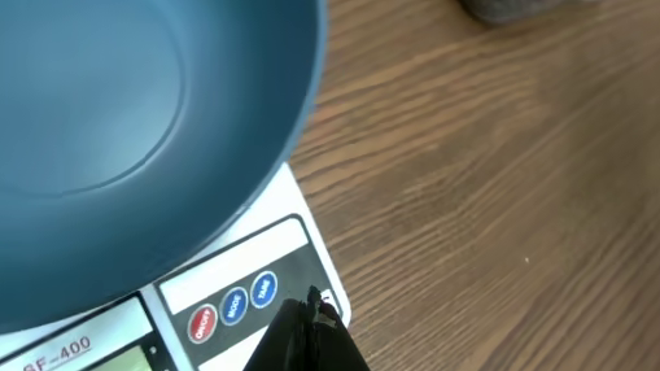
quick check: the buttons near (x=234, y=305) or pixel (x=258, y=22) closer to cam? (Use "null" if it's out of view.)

Pixel (x=258, y=22).

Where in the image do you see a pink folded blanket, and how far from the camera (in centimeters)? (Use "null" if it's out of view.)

null

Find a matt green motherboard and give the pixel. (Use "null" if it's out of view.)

null

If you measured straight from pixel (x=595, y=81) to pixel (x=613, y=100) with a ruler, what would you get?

2.1 cm.

